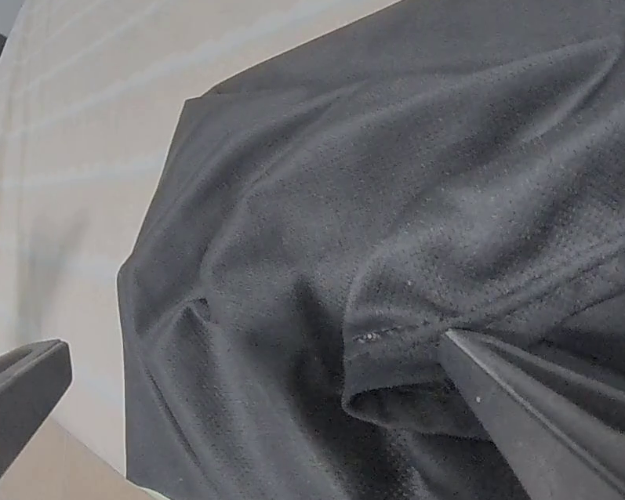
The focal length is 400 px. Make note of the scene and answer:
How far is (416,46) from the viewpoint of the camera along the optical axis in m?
0.15

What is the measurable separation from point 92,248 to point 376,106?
246mm

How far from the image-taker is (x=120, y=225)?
0.27m

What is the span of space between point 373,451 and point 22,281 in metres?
0.38

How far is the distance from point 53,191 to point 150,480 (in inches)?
11.14

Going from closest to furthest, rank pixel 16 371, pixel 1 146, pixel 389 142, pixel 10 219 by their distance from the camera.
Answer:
pixel 16 371 → pixel 389 142 → pixel 10 219 → pixel 1 146

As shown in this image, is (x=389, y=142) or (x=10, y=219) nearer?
(x=389, y=142)

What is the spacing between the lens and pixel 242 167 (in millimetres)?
175

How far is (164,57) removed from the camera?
0.27m

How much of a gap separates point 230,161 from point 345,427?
0.379ft

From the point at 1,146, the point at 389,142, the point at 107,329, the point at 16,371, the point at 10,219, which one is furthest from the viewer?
the point at 1,146

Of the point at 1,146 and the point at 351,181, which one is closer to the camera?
the point at 351,181

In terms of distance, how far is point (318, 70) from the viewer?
0.17 m

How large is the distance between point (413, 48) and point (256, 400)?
0.486ft

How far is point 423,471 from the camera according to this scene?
12.5 centimetres

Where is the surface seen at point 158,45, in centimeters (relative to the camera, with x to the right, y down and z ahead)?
(-12.2, -16.0, 28.0)

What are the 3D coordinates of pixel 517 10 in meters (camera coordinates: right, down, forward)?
(0.079, -0.082, 0.125)

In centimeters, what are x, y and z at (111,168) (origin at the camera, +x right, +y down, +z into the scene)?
(-15.6, -5.8, 28.8)

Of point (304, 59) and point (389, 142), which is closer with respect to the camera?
point (389, 142)

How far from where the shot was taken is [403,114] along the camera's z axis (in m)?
0.13

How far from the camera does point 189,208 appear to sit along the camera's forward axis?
182 millimetres

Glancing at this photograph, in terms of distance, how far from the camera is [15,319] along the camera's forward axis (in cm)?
35.4

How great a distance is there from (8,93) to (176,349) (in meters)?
0.65
